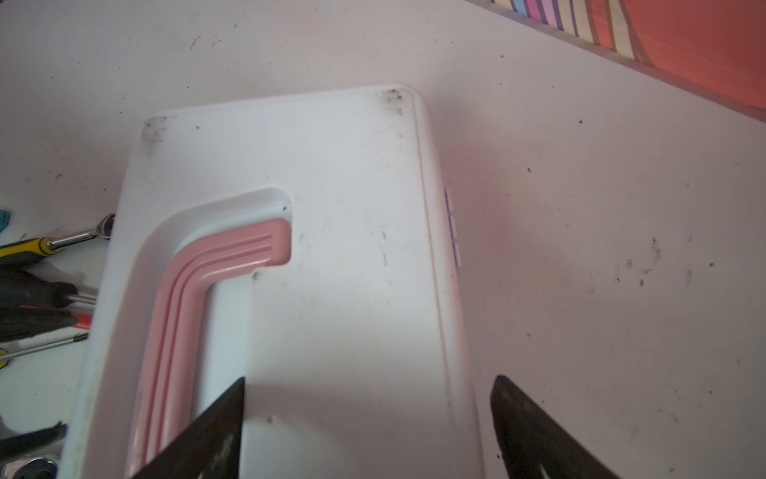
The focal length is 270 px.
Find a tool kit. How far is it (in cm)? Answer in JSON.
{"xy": [277, 331], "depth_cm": 9.1}
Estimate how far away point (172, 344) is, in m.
0.10
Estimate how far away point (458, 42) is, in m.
0.29
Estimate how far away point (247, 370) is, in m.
0.09
